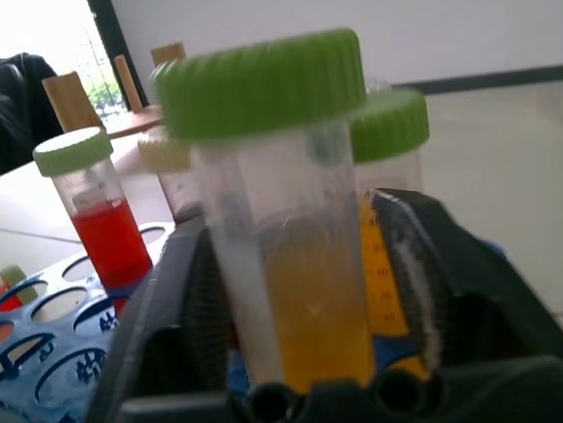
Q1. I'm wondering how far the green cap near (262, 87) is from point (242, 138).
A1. ~0.9 cm

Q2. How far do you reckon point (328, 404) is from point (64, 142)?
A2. ~17.3 cm

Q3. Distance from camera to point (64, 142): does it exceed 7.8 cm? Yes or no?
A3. yes

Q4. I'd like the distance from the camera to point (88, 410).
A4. ~6.0 cm

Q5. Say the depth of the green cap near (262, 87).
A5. ~6.5 cm

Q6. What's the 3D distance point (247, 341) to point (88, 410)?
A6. ~3.7 cm

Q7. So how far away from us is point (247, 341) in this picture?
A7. ~9.1 cm

